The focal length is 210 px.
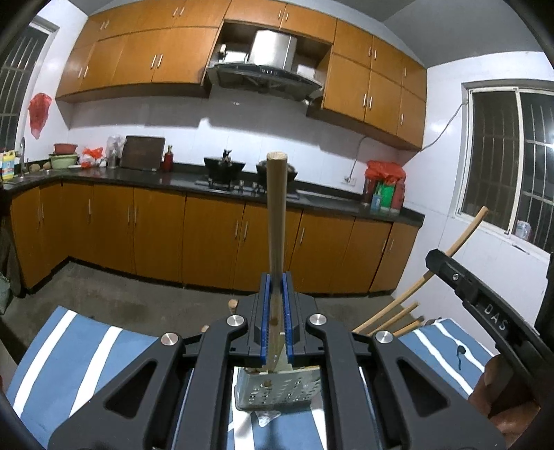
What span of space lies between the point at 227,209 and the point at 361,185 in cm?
144.8

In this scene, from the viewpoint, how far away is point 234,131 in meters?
1.722

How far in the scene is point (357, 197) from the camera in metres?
2.089

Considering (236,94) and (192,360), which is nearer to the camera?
(192,360)

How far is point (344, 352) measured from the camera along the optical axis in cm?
5.9

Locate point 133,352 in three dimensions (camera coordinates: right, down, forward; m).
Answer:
(-0.269, 0.240, 0.278)

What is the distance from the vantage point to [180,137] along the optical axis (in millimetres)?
1647

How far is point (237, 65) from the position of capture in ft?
3.797

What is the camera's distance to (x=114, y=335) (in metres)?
0.292

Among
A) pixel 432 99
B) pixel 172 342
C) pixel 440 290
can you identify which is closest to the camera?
pixel 172 342

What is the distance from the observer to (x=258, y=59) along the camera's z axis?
128.6cm

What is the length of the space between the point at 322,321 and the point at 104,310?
5.051ft

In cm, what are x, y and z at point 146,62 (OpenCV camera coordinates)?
(-100.1, -125.2, 105.6)

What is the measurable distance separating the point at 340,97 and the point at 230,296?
1775 millimetres

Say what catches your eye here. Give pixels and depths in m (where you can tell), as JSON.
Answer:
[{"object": "holder", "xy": [277, 391], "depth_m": 0.230}, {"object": "wooden handle", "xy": [276, 208]}]

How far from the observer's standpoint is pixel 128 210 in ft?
3.921

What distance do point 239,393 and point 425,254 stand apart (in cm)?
193.8
